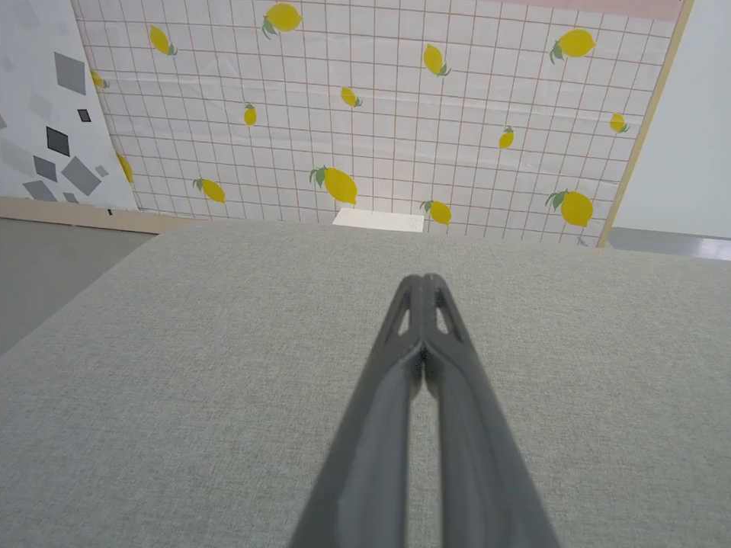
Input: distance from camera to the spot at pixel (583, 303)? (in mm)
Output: That's 313 millimeters.
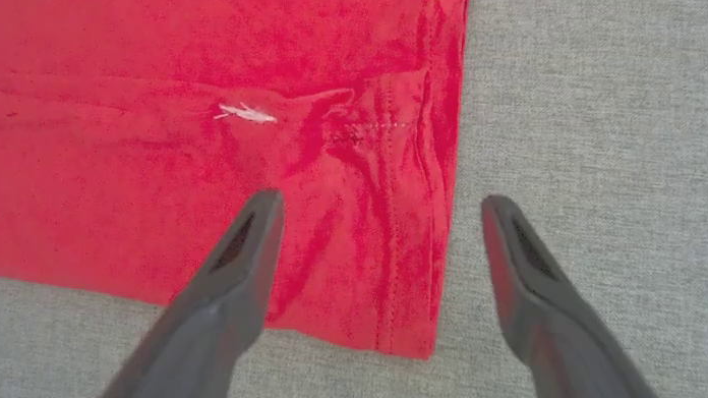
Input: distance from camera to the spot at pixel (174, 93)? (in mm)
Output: That's 205 millimeters.
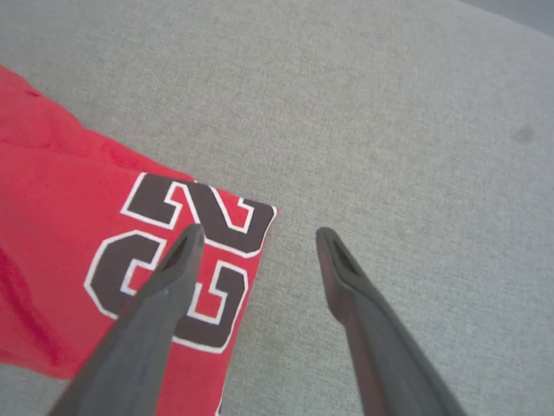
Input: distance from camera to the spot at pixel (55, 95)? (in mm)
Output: That's 185 millimeters.
